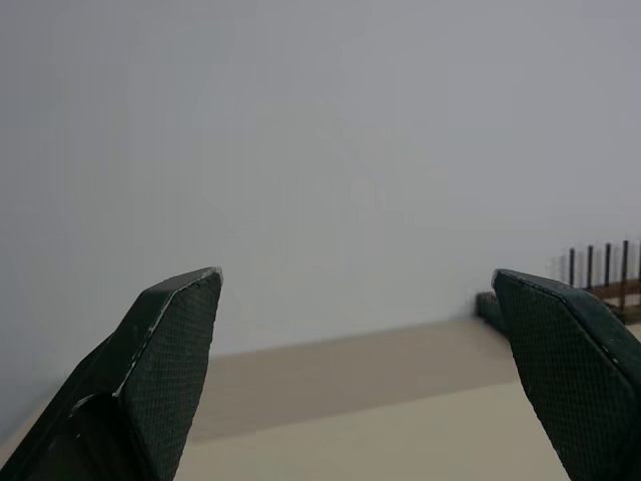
**Check which of the spot at pixel (85, 361) and the spot at pixel (501, 298) is farther from the camera.**
spot at pixel (501, 298)

**Depth of the spot at pixel (550, 434) from the viewer, in centimeters? Roughly is fine. Number only.**
8

**Camera distance of the spot at pixel (609, 349), in centimeters? Roughly is fine. Number only.**
6

**Camera-to-spot at pixel (514, 292) range, in centimeters? Roughly is fine. Number only.**
9

**Report the depth value at the spot at pixel (558, 369). (Unit: centimeters) Roughly is fine. Number only.**
8

**How far away from the viewer does the spot at pixel (161, 336) sit, in centimeters? Roughly is fine. Number only.**
7

